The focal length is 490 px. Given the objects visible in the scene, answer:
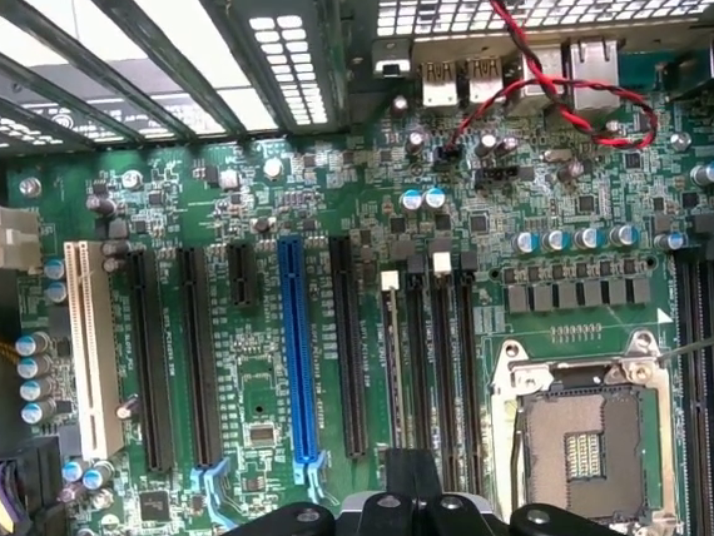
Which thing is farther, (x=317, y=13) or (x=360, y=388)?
(x=360, y=388)

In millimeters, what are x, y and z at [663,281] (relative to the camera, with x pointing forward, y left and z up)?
(204, -130, -6)

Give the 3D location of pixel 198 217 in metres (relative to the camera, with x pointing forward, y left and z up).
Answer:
(0.207, 0.066, 0.021)

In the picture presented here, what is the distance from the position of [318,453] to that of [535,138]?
0.523 ft

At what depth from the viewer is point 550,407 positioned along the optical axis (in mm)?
203

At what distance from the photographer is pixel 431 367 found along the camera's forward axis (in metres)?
0.205

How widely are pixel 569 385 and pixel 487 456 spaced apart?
46 mm

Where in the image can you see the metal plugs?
[594, 74]

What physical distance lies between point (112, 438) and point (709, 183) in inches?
10.43

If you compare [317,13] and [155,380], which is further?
[155,380]

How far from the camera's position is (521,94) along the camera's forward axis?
18.1 centimetres

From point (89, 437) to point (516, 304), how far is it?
0.178 metres

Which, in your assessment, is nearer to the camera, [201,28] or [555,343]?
[201,28]

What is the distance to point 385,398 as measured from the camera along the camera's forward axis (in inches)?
8.10

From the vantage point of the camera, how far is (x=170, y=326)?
0.679 ft

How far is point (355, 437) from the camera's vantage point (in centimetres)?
19.7

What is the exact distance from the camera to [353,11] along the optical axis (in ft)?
0.491

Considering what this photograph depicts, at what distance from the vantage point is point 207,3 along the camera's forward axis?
0.339 ft
